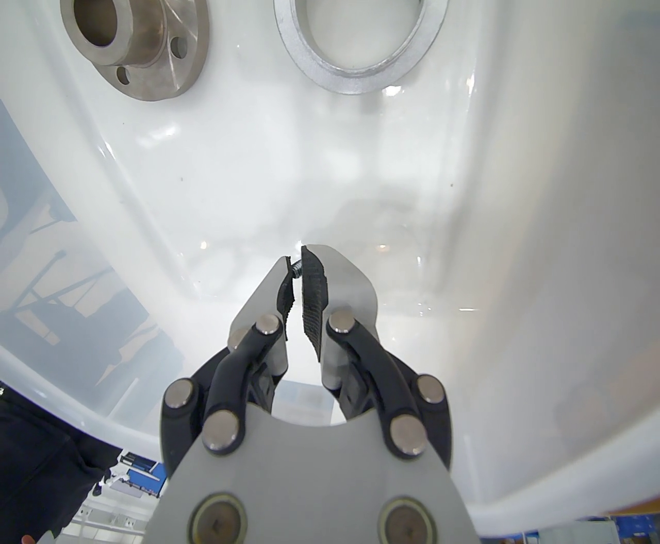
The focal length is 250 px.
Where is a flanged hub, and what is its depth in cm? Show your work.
Position in the image: (153, 77)
Edges: (78, 50), (207, 50)
Span in the image = 207 - 78 = 129 px
Physical span ≈ 4.3 cm
Distance from the camera = focal length × physical span / span in the image = 250 × 4.3 / 129 = 8.3 cm
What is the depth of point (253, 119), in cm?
10.4
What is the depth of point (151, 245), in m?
0.168
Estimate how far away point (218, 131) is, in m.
0.110
